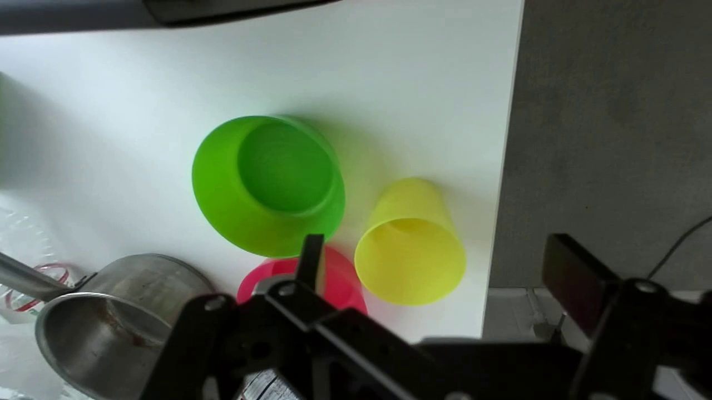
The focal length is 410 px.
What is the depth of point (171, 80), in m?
0.33
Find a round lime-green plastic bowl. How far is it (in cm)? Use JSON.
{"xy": [286, 166], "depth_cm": 34.9}
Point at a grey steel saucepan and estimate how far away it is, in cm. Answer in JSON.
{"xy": [149, 283], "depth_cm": 36.0}
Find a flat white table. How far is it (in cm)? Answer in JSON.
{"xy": [433, 111], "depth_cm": 31.3}
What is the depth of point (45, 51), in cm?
32.8
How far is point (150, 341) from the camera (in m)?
0.46
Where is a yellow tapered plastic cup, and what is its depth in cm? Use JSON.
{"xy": [412, 264], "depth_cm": 32.8}
